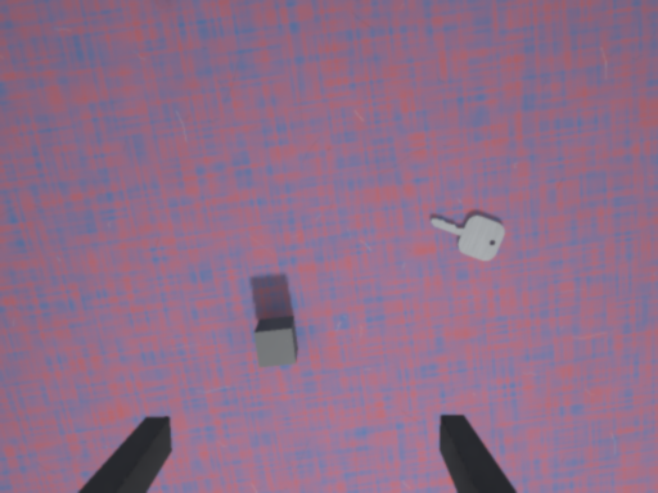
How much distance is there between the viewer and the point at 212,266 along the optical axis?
297 millimetres

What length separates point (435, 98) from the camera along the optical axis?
279 millimetres

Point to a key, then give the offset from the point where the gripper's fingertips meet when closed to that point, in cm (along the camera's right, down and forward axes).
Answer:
[476, 236], offset (11.0, -7.5, 13.7)

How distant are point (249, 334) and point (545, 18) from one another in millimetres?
287

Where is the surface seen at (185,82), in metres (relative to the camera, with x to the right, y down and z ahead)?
(-0.092, -0.106, 0.275)

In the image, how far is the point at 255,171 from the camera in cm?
28.6

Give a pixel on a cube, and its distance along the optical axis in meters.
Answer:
(276, 342), 0.282 meters

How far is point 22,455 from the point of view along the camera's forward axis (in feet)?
1.052

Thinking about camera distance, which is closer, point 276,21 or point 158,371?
point 276,21

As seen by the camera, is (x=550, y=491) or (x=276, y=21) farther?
(x=550, y=491)

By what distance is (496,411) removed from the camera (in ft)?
1.054

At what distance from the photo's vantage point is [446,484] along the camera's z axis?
13.06 inches

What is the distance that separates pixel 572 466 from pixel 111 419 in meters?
0.353

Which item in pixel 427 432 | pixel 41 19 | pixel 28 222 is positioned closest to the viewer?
pixel 41 19

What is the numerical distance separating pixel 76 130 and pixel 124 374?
0.173 meters

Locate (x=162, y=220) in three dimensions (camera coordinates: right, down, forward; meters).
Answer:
(-0.113, -0.018, 0.291)

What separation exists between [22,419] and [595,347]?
425 mm

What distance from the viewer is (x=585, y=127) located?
28.5 centimetres

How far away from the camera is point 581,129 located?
11.21 inches
